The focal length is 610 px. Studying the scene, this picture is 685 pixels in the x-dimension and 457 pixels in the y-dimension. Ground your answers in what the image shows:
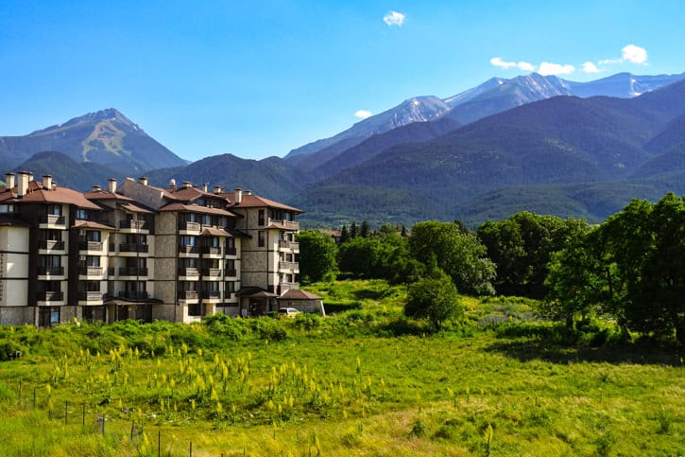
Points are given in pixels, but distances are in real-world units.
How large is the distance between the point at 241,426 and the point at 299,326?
26.3 metres

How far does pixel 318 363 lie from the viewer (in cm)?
3996

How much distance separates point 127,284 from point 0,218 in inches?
502

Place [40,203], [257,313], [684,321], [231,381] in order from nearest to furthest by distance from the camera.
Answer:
[231,381]
[684,321]
[40,203]
[257,313]

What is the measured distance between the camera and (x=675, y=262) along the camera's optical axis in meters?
41.4

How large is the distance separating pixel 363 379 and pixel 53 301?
1227 inches

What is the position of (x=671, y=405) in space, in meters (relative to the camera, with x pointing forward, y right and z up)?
(27.78, 14.98, -8.05)

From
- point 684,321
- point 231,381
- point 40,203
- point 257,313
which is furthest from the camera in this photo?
point 257,313

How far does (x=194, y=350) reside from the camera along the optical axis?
45.3m

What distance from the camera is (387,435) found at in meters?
23.8

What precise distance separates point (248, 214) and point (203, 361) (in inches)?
1076

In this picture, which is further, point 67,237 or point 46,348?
point 67,237

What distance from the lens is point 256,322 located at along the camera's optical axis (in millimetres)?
51939

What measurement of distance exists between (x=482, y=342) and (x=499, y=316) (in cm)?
1532

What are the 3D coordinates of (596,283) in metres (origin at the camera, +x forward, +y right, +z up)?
(48.18, 20.09, -4.33)

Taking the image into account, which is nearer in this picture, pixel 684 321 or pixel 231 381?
pixel 231 381

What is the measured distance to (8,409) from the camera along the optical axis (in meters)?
26.7

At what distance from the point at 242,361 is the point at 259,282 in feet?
85.3

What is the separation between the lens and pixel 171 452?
825 inches

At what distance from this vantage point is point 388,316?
5828cm

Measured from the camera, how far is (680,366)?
120 ft

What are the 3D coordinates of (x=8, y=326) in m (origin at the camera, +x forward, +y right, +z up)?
(46.31, -25.11, -7.40)

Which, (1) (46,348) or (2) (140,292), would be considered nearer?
(1) (46,348)
